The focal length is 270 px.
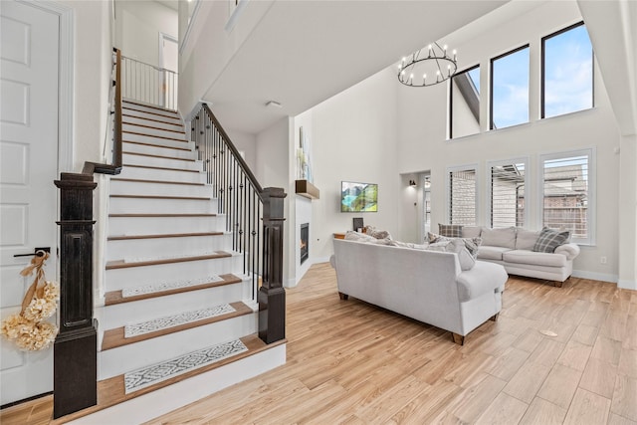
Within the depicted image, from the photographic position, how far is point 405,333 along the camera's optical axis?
2.65m

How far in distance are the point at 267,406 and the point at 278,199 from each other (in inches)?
53.4

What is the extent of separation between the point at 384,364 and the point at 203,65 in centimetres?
386

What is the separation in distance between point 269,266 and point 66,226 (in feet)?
3.92

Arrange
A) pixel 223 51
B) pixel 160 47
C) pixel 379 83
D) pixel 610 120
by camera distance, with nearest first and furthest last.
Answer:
pixel 223 51, pixel 610 120, pixel 160 47, pixel 379 83

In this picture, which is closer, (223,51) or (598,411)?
(598,411)

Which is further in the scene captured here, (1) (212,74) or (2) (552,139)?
(2) (552,139)

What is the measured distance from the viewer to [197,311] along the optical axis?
2.17 m

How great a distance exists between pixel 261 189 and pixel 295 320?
5.03ft

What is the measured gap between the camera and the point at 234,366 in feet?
6.06

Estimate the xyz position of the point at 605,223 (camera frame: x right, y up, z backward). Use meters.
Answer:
(5.05, -0.19, -4.80)

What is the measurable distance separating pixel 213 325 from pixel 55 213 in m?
1.24

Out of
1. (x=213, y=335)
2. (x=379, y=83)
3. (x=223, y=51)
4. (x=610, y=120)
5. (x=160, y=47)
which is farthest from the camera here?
(x=379, y=83)

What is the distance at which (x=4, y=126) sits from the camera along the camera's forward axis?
1.60 metres

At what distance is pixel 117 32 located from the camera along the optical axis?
568cm

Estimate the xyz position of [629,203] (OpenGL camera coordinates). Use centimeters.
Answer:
(475, 14, -418)

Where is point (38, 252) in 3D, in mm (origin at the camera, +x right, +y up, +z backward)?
(-1679, -239, -1639)

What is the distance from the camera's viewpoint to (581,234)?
200 inches

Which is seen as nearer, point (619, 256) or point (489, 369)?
point (489, 369)

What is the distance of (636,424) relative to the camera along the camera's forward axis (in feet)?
4.97

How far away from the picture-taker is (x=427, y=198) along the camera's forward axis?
8.24 metres

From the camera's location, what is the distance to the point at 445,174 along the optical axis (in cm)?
719

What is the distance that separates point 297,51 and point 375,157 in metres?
5.59
